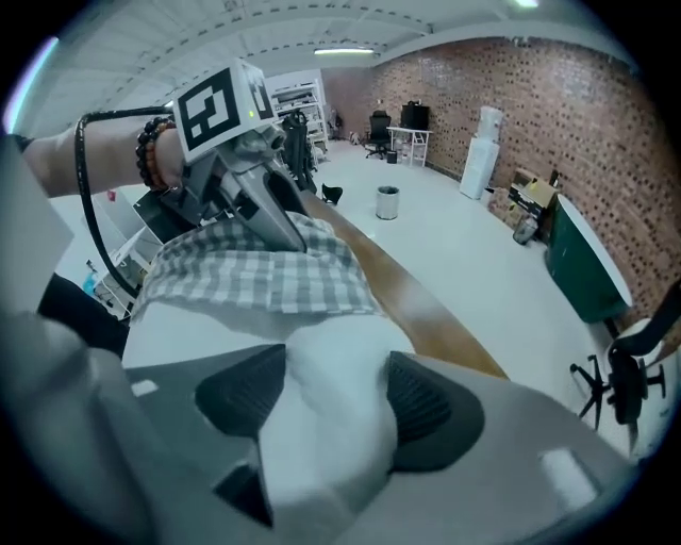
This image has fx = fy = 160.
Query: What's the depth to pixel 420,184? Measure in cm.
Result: ~226.4 centimetres.
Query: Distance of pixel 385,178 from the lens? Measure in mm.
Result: ~2521 millimetres.
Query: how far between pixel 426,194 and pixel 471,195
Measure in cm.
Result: ~71.9 centimetres.
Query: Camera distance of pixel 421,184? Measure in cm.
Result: ~225.9 centimetres.
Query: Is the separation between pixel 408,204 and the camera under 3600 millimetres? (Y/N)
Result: Y.
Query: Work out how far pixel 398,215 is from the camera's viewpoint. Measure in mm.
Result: ~1751 millimetres.
